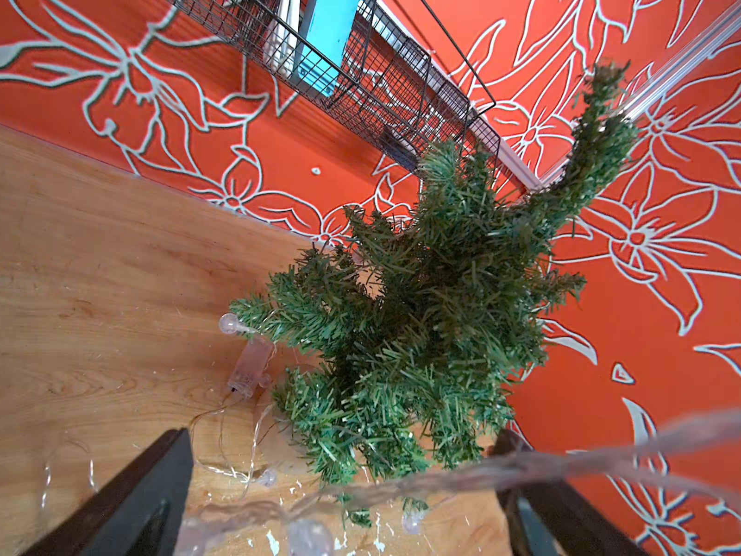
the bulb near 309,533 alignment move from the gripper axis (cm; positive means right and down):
[-3.7, +29.9]
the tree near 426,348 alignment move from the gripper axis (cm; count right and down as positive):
[+6.2, +6.6]
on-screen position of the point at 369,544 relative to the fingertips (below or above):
below
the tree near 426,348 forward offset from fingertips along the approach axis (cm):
12.0
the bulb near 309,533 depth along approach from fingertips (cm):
11.5
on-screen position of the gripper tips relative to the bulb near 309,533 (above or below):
above
